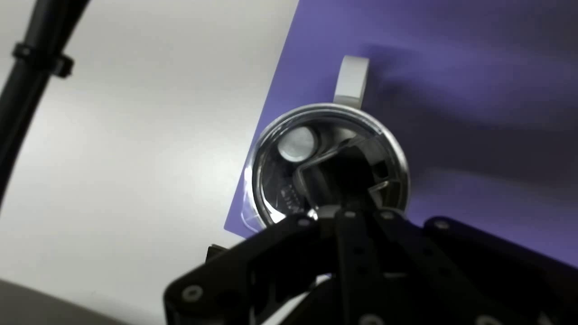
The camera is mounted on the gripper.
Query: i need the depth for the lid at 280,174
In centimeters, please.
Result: 18.7 cm
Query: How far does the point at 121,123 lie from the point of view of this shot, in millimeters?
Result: 312 mm
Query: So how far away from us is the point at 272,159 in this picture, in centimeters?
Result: 18.5 cm
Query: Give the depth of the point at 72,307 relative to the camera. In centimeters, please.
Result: 35.7 cm
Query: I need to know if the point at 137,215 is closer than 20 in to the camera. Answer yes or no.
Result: yes
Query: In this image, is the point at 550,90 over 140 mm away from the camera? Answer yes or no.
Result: yes
